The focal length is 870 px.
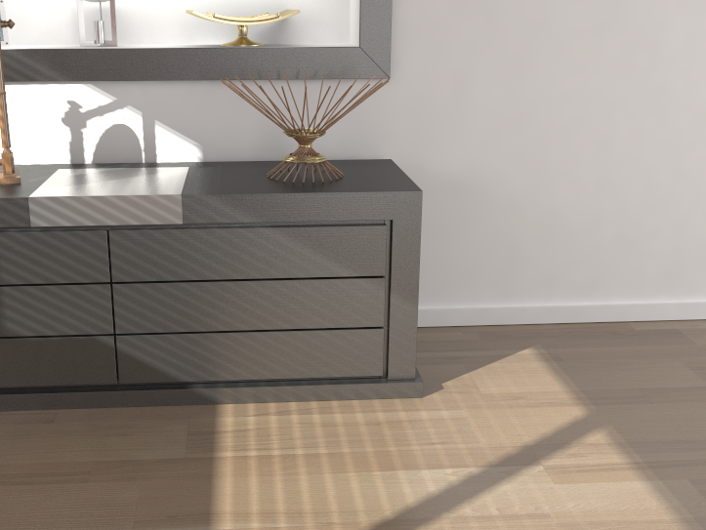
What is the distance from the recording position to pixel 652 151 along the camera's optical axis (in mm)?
3008

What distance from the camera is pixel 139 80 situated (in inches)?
106

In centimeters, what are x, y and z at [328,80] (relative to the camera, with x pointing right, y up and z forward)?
(-8, 60, 280)

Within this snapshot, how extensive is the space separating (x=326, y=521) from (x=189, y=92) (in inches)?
58.1

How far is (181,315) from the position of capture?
93.6 inches

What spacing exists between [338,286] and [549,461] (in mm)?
714

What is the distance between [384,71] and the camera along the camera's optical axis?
9.16 feet

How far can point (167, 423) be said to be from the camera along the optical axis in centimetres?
233

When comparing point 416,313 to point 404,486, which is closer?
point 404,486

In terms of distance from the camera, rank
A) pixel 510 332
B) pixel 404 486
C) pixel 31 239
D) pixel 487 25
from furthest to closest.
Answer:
pixel 510 332
pixel 487 25
pixel 31 239
pixel 404 486

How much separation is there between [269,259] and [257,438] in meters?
0.48

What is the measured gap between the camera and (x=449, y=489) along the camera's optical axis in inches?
80.7

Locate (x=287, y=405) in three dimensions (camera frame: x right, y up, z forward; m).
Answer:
(-0.19, -0.40, 2.45)

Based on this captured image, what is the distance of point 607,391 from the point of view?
259 centimetres

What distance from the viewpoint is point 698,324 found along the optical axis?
3149 millimetres

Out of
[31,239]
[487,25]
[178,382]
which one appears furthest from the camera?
[487,25]

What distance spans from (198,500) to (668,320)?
1.94 meters

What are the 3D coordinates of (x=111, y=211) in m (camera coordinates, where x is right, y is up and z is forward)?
(-0.64, 0.14, 2.27)

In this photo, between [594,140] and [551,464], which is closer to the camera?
[551,464]

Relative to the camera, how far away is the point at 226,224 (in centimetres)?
234

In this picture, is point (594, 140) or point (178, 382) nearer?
point (178, 382)

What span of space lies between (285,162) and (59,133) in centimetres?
79

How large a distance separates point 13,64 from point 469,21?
145 centimetres
